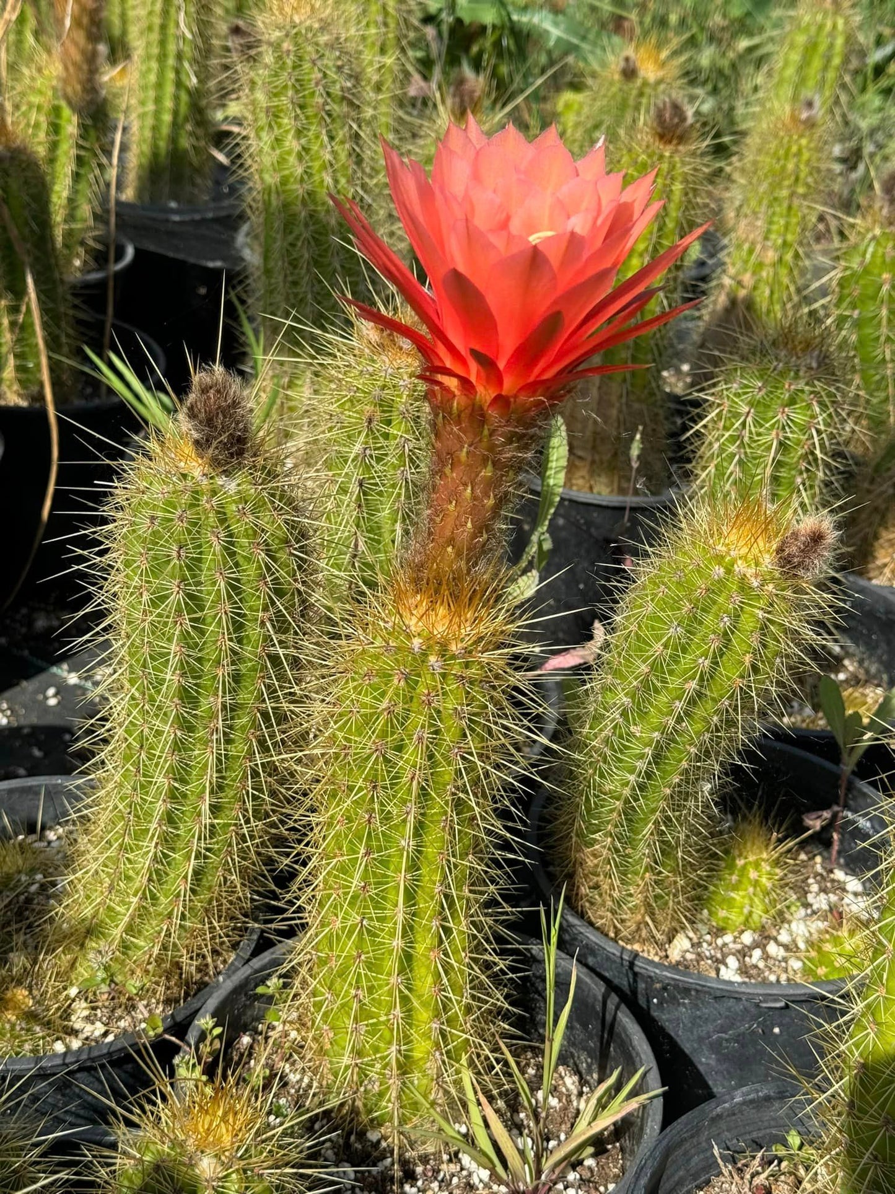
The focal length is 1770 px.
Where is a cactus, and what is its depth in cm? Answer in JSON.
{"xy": [190, 699], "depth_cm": 62.5}
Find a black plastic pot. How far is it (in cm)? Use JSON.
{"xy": [718, 1008], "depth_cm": 69.2}
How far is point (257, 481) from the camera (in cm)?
61.7
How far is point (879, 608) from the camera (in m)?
0.927
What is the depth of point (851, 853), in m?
0.792
